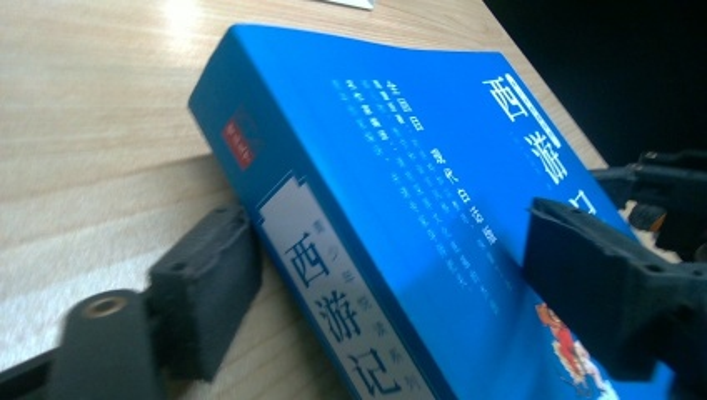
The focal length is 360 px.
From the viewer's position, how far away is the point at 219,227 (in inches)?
2.93

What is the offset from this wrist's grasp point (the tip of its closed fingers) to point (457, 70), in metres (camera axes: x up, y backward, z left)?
(0.061, -0.035, -0.033)

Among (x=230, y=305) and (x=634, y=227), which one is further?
(x=634, y=227)

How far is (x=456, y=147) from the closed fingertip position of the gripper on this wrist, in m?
0.033

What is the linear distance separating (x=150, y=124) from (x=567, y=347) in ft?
0.418

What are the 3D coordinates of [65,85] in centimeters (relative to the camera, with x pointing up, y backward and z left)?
(3.1, -9.8, 7.9)

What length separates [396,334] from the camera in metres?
0.070

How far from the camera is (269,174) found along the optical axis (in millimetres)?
80

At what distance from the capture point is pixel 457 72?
0.147m

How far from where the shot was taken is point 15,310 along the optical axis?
72mm

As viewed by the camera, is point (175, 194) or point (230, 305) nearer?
point (230, 305)

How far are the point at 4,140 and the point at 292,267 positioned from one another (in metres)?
0.074

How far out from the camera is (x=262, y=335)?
9.7cm

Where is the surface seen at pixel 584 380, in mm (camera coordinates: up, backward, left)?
(-43, -86, -55)

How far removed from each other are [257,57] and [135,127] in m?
0.051

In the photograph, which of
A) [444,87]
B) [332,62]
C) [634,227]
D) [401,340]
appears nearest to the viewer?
[401,340]

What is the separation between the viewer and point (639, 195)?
0.644 ft

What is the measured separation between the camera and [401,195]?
0.279ft

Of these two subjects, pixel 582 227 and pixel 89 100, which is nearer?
pixel 582 227

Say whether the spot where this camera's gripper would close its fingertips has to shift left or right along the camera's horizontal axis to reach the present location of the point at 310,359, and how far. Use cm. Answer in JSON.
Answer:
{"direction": "left", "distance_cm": 2.2}

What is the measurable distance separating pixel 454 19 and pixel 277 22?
0.229 metres

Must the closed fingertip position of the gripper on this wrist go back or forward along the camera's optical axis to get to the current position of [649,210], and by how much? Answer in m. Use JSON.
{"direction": "forward", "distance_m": 0.085}

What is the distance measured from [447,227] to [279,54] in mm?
57

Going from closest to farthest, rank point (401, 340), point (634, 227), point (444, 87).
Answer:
point (401, 340)
point (444, 87)
point (634, 227)

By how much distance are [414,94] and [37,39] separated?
109mm

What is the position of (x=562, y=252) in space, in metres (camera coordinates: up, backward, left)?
(-0.011, -0.077, -0.044)

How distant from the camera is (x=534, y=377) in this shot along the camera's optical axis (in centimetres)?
8.0
